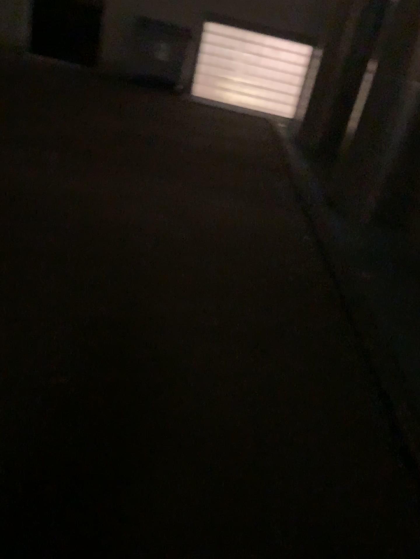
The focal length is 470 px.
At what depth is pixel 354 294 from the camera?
3.22 metres

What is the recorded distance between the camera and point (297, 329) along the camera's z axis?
2.73 metres

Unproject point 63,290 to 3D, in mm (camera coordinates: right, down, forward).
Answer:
(-827, 96, 2666)

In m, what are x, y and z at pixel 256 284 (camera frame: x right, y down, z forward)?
(0.31, 0.07, 3.16)

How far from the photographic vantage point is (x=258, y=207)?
4578mm

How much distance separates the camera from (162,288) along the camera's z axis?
9.48 feet

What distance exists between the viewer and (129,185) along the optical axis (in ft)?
14.7

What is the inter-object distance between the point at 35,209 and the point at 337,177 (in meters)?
3.02

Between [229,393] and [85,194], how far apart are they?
101 inches

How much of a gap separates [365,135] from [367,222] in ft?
2.77

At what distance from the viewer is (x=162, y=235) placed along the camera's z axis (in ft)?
11.8

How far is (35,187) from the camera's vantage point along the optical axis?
13.1 ft

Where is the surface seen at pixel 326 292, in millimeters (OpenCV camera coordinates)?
(793, 130, 3193)

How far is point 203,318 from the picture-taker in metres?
2.67

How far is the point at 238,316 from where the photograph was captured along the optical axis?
2.75 meters
